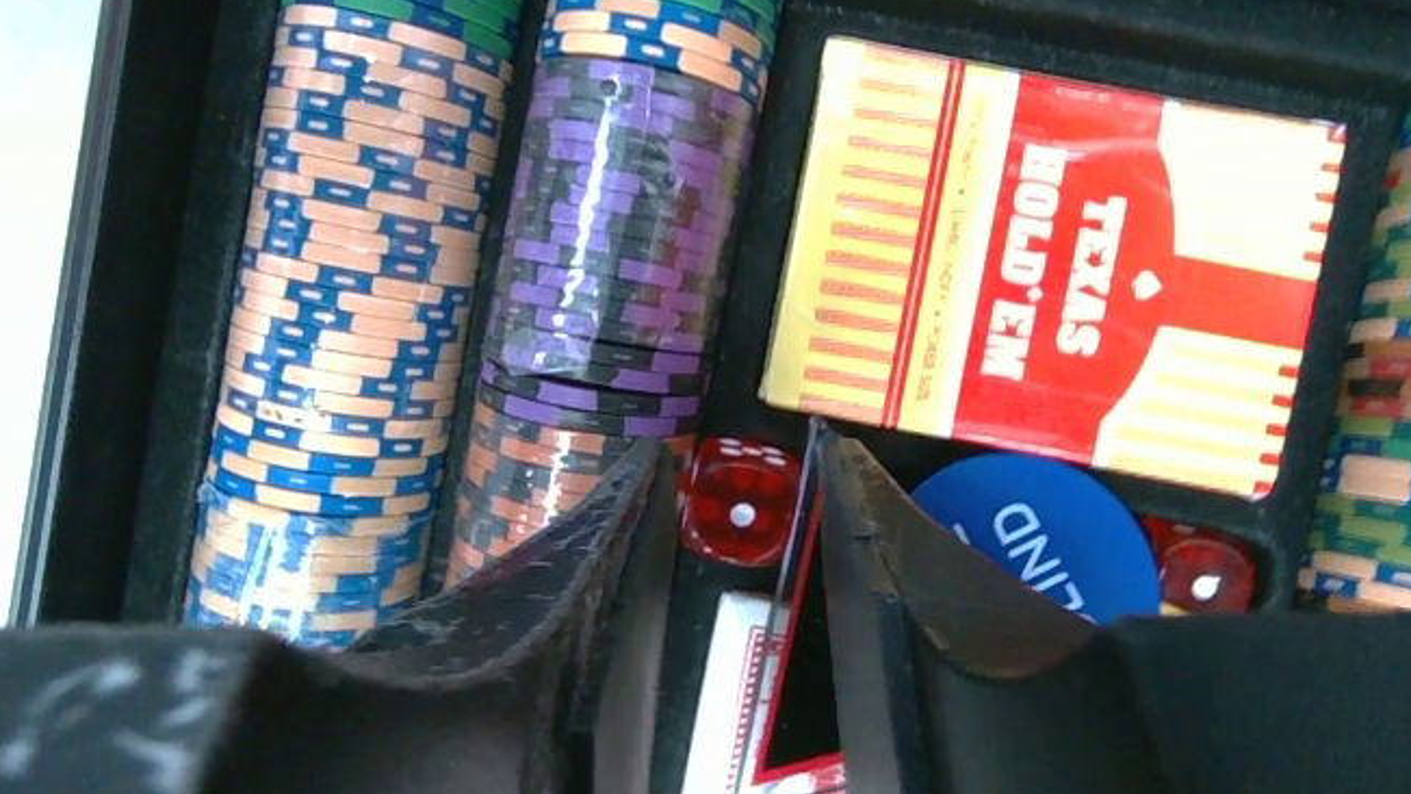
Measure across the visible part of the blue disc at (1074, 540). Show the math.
Real size ≈ 4.0 cm
Edge pixels: (959, 462), (1158, 597)
Size in pixels = √((1158 − 959)² + (597 − 462)²) = 240 px
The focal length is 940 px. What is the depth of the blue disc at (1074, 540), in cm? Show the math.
Depth = focal length × real size ÷ size in pixels = 940 × 4.0 ÷ 240 = 15.7 cm
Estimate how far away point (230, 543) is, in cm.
15.2
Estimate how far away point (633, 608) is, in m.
0.101
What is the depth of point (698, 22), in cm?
14.7
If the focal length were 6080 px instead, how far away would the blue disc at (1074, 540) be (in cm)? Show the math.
Depth = focal length × real size ÷ size in pixels = 6080 × 4.0 ÷ 240 = 101.3 cm
